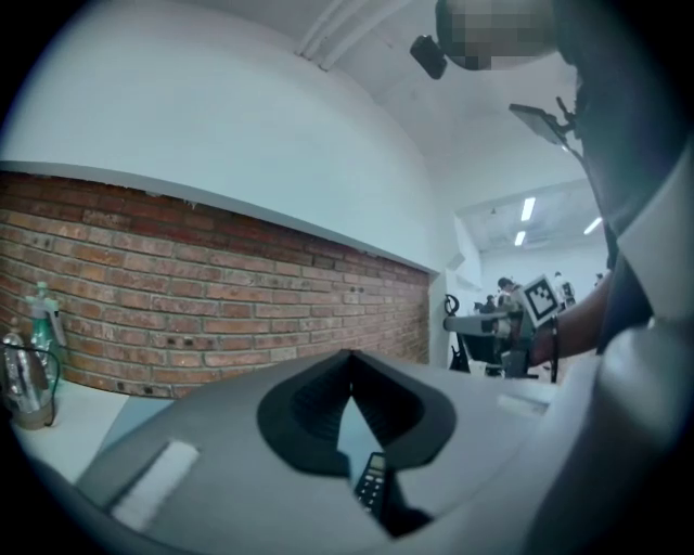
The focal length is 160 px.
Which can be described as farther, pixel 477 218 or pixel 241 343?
pixel 477 218

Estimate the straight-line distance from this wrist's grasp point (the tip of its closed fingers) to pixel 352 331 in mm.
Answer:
785

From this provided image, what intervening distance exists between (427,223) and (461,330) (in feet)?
4.890

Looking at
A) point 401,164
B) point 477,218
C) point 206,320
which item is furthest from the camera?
point 477,218

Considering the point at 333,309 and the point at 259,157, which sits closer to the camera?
the point at 259,157

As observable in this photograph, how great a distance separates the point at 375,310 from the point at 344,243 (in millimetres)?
470

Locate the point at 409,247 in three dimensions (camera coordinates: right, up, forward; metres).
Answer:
(0.428, 0.178, 1.109)

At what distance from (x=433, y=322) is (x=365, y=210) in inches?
53.86

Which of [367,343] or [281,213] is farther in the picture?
[367,343]

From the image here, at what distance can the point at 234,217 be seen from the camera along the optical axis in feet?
1.714

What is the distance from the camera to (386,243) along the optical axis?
914mm

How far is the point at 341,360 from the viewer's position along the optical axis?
96mm

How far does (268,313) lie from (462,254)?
5.961 ft

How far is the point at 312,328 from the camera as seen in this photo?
696 mm

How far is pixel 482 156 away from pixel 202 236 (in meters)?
2.527

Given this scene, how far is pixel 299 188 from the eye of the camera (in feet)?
1.870

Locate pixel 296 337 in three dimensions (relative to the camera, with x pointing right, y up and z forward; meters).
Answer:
(-0.213, -0.268, 0.639)

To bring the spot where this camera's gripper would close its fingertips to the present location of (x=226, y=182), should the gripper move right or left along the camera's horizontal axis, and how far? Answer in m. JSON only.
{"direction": "left", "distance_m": 0.377}

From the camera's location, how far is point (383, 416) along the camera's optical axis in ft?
0.241

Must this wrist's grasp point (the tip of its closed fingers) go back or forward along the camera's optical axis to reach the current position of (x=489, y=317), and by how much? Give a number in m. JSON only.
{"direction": "forward", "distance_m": 0.090}

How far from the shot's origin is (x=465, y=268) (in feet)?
8.642

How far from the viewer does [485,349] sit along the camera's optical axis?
0.690 feet

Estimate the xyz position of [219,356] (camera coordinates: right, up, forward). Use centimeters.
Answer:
(-43.3, -28.1, 43.7)

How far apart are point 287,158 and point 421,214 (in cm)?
123.1

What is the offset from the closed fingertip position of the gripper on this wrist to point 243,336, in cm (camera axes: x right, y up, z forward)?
(-37.7, -17.1, 39.3)

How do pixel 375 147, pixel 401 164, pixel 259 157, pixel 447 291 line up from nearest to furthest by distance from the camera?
pixel 259 157
pixel 375 147
pixel 401 164
pixel 447 291

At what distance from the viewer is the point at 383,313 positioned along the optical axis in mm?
1050
